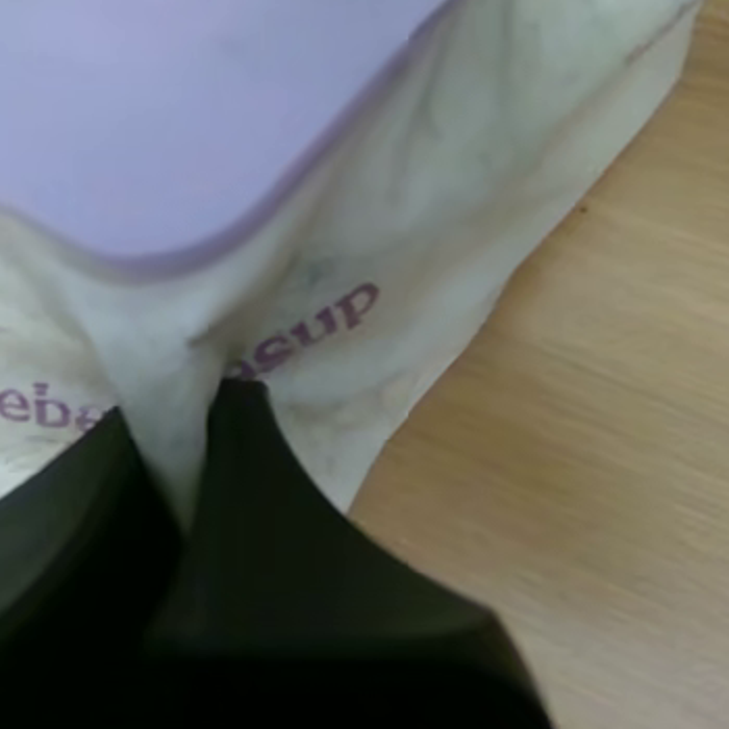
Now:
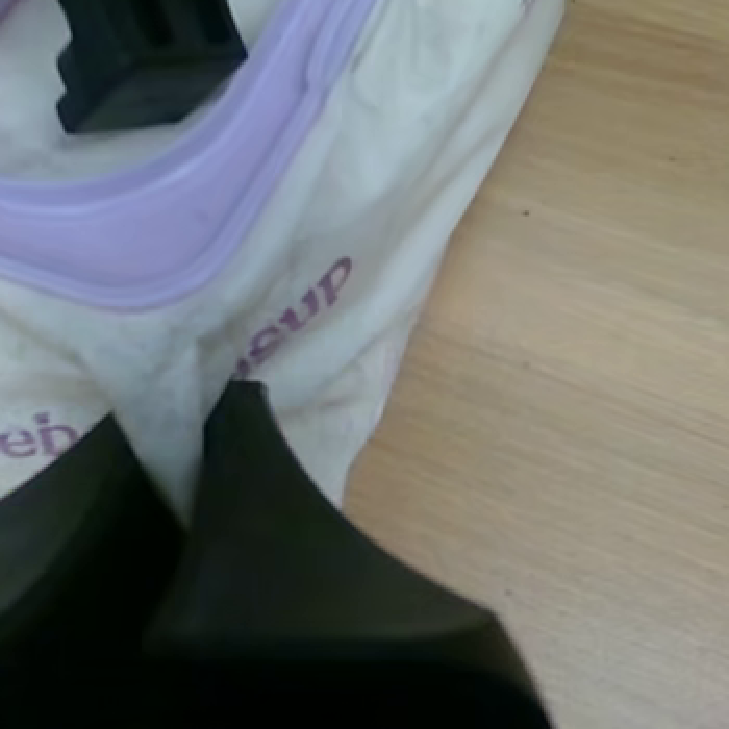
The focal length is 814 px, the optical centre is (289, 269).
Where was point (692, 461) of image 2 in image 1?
out of view
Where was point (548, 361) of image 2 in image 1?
[606, 363]
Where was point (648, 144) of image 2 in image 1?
[712, 145]
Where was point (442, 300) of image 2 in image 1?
[499, 298]
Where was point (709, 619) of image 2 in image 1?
out of view
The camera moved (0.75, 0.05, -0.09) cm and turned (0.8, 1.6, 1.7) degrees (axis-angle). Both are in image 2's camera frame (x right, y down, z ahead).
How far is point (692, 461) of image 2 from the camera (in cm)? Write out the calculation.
Same point in image 1: out of view, so can't triangulate
Depth ≈ 16.8 cm
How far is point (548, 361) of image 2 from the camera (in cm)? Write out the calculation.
Same point in image 1: (606, 363)
Lens distortion: small
Without the rotation = (606, 363) rotated by (-0.8, -1.6, -1.7) degrees = (583, 364)
Disparity in x = 583 − 548 = 35 px
Pixels from centre = 583 − 289 = 294 px
Depth = (focal length × move right − pixels from centre × move ahead) / disparity = (814 × 0.75 − 294 × (-0.09)) / 35 = (610.5 − (-26.46)) / 35 = 636.96 / 35 = 18.2 cm
